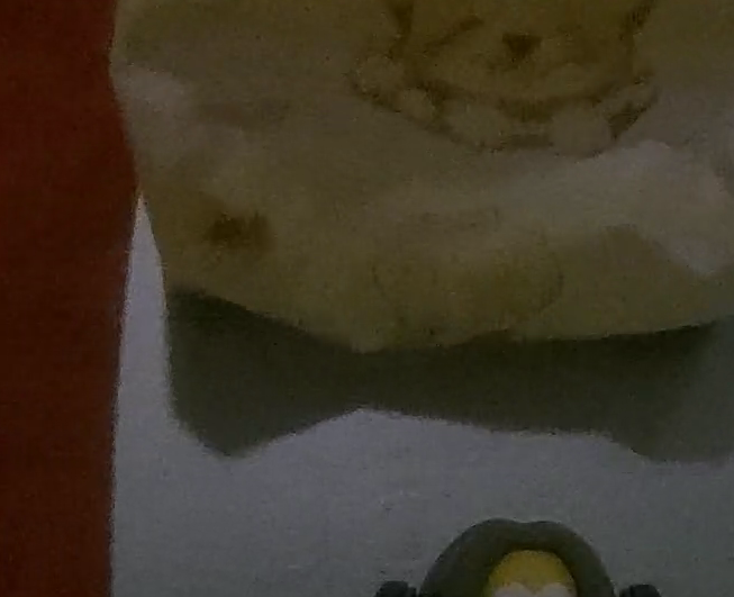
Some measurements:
The spot at (588,417) is at a depth of 197 mm.
The image puts the spot at (658,400) at a depth of 198 mm.
The distance between the lens and the spot at (500,542) is 132 mm.
